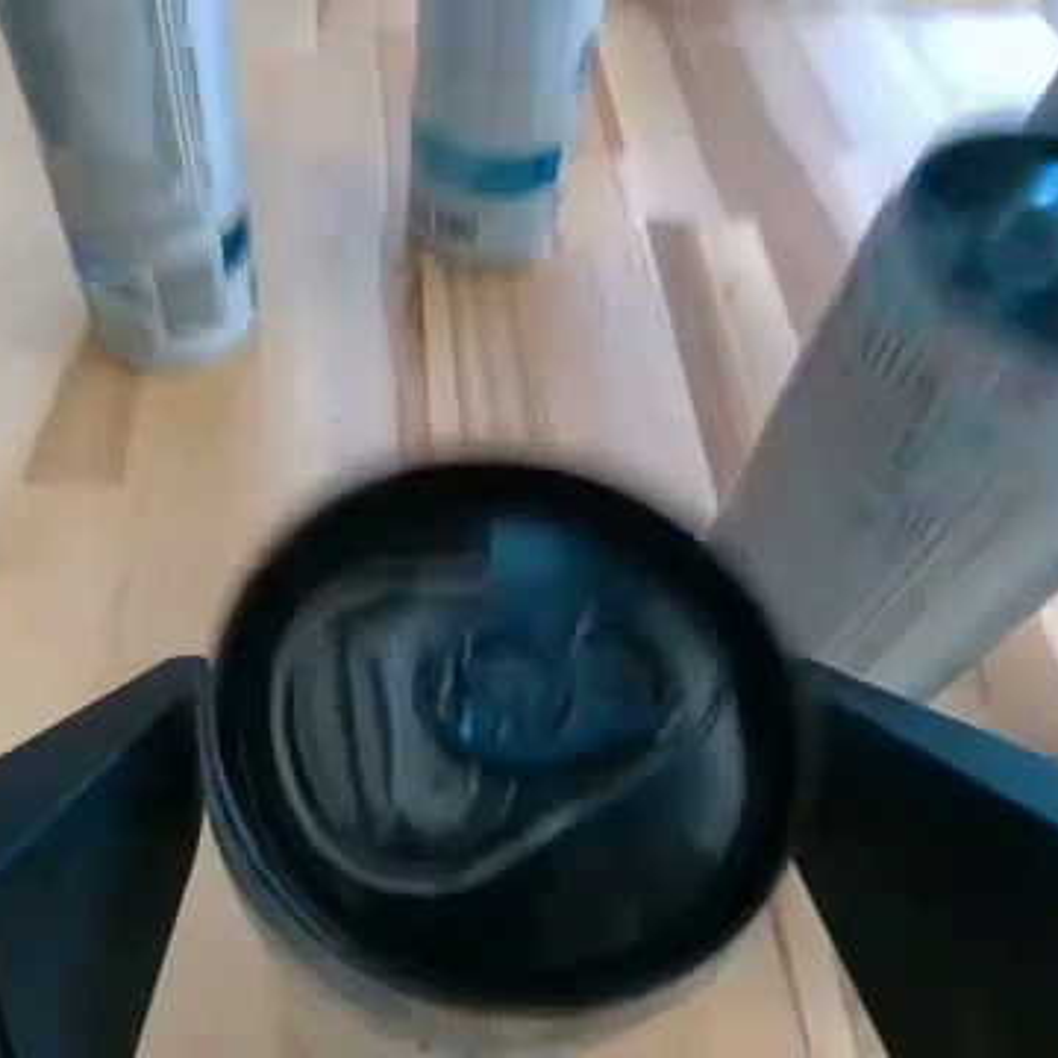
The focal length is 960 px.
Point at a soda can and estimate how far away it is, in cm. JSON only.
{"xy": [509, 48], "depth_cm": 28.3}
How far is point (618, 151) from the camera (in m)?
0.397
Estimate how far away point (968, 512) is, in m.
0.135
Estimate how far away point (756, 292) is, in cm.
35.1
